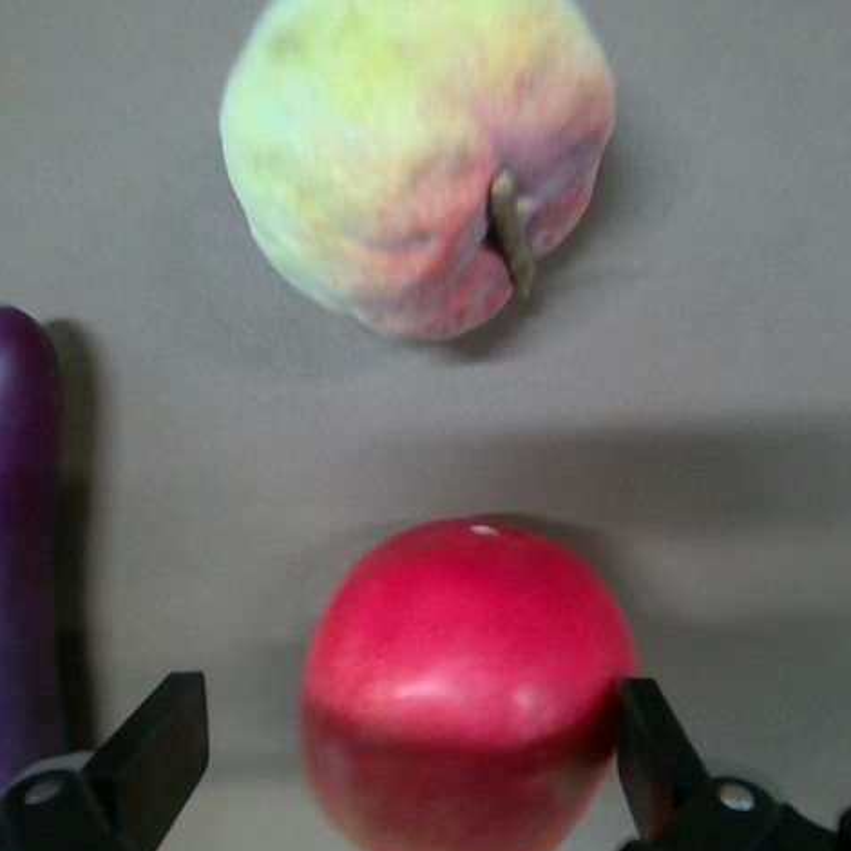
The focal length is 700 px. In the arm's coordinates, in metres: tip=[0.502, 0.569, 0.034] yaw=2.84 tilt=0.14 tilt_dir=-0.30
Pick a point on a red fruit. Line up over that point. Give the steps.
Red fruit: pixel (471, 688)
Spot straight below the gripper: (418, 692)
Error right in the picture ≈ 0.016 m
Error up in the picture ≈ 0.015 m
Picture right, in the arm's axes = (cos(yaw), sin(yaw)) = (cos(2.84), sin(2.84)) = (-0.955, 0.297)
Picture up, in the arm's axes = (-sin(yaw), cos(yaw)) = (-0.297, -0.955)
Move = error right * picture right + error up * picture up = 0.016 * (-0.955, 0.297) + 0.015 * (-0.297, -0.955) = (-0.020, -0.010) m
Goal = tip + move = (0.502, 0.569) + (-0.020, -0.010) = (0.482, 0.559) m
Length of the move = sqrt((-0.020)^2 + (-0.010)^2) = 0.022 m
Lined up to begin with (within 0.02 m)? 0.022 >= 0.02, so no
